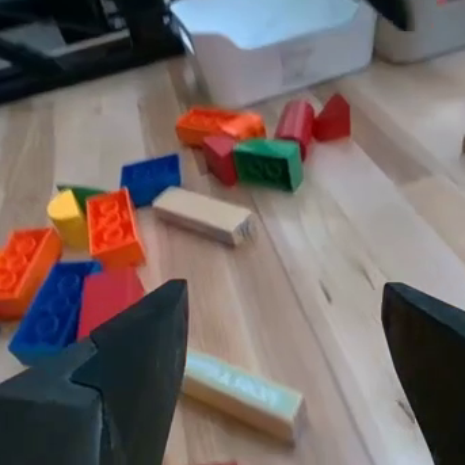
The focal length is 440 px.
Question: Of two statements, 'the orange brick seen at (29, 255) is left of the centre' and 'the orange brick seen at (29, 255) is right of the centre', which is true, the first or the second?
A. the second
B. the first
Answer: B

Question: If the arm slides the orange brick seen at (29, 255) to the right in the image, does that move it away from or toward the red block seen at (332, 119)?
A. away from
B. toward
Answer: B

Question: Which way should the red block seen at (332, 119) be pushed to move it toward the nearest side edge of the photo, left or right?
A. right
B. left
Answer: A

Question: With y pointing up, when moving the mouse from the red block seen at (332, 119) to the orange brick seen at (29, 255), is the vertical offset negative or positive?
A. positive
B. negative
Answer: B

